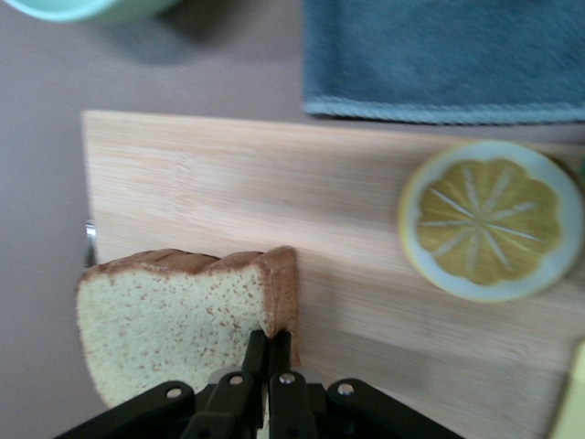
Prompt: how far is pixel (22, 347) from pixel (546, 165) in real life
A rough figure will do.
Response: 38 centimetres

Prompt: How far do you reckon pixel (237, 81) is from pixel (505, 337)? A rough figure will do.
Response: 16 centimetres

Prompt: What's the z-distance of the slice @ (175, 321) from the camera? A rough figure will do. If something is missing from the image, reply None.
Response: 17 centimetres

